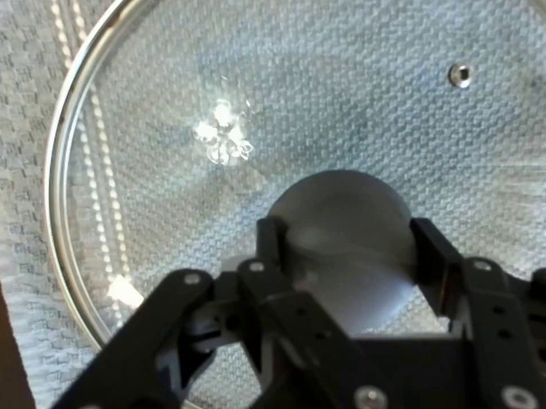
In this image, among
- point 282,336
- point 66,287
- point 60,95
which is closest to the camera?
point 282,336

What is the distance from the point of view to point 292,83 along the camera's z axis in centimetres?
20.4

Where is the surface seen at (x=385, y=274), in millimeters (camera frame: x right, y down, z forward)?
(41, 26, 153)

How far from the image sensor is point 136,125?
208 mm

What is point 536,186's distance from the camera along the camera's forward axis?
0.214 meters

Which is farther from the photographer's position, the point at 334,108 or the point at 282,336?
the point at 334,108

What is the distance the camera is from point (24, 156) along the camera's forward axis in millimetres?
209

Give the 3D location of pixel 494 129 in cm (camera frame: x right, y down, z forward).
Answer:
(10.9, -3.7, 20.7)

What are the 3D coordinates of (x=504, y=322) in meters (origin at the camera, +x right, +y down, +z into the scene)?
(0.051, 0.026, 0.092)

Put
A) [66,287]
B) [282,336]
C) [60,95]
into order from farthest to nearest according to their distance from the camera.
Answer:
[66,287], [60,95], [282,336]

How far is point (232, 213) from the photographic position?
0.222m

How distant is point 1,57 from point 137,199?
0.297 feet

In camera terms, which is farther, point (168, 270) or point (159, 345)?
point (168, 270)

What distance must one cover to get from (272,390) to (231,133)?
14.9cm

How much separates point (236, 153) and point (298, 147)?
32 millimetres

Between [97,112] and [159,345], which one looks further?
[97,112]

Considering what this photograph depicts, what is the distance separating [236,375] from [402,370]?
184 millimetres

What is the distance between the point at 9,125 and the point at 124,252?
0.278 ft

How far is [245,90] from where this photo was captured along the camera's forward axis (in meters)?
0.204

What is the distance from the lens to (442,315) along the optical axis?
0.454 ft

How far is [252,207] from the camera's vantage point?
0.724 ft

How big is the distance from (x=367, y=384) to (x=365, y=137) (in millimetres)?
156

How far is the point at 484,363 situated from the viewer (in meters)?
0.079
